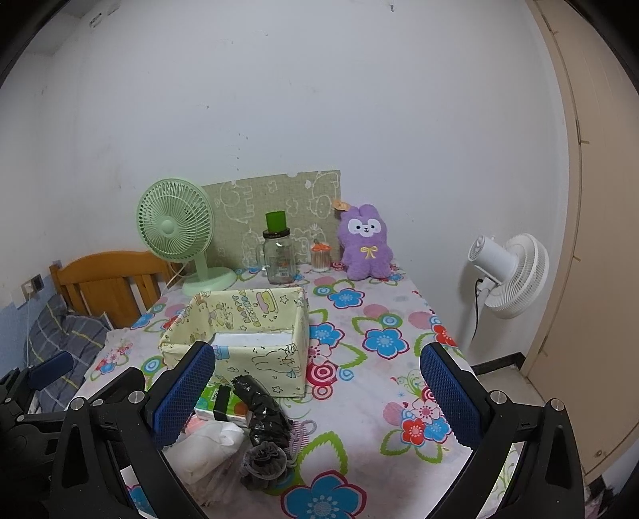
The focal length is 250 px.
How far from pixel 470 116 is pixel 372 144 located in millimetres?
388

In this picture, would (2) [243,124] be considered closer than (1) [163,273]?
Yes

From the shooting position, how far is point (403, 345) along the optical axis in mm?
391

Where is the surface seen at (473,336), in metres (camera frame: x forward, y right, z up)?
(0.944, 0.714, -0.290)

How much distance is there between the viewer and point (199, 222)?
0.516 m

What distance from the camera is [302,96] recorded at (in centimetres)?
57.9

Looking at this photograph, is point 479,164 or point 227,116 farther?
point 479,164

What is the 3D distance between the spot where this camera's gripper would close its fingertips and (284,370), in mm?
179

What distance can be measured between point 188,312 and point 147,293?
613mm

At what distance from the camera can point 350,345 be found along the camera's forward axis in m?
0.406

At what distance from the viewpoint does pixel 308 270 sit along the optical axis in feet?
2.362

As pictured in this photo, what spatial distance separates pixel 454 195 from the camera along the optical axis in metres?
0.695

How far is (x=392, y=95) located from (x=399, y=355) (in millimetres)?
707

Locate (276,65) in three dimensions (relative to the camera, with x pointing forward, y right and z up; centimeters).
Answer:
(53.1, -12.1, 62.0)

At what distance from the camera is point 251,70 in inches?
21.02

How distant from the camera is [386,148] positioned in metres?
0.644

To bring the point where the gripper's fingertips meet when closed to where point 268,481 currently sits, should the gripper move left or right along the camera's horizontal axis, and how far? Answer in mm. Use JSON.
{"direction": "left", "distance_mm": 49}

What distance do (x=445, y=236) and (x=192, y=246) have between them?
76.8 cm

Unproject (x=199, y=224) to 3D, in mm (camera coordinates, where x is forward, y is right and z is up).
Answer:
(516, -273, 114)

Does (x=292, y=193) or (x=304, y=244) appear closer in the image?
(x=292, y=193)

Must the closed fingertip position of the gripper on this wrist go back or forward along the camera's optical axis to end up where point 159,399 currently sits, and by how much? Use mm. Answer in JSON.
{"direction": "back", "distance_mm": 68}

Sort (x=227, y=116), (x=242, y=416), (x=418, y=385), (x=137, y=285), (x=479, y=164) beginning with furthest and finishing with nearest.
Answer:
(x=137, y=285) → (x=479, y=164) → (x=227, y=116) → (x=418, y=385) → (x=242, y=416)

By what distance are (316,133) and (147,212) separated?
503 mm

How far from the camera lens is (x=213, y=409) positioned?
0.252 metres

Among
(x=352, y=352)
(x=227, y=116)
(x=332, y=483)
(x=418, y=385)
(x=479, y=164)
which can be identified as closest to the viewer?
(x=332, y=483)

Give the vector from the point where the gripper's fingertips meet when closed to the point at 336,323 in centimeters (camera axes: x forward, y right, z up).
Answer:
(33.9, 3.6, -6.1)

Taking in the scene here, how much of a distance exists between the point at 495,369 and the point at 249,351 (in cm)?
141.4
